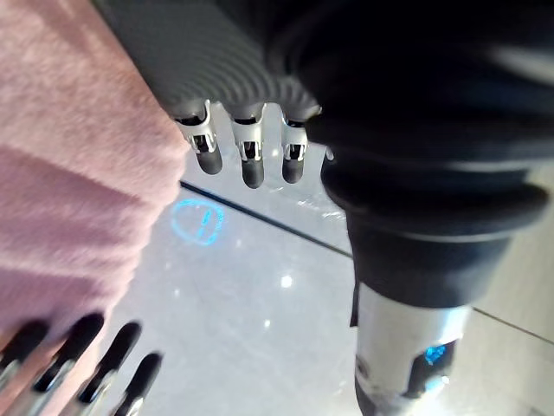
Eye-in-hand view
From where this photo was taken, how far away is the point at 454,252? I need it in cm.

Approx. 6.2cm.

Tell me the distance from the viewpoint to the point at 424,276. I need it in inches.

Approx. 2.6in.

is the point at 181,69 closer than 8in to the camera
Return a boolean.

True

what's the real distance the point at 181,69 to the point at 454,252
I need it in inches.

Approx. 3.5in.

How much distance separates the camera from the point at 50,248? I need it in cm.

Approx. 13.7cm.

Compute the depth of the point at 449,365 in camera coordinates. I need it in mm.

Approx. 92mm.

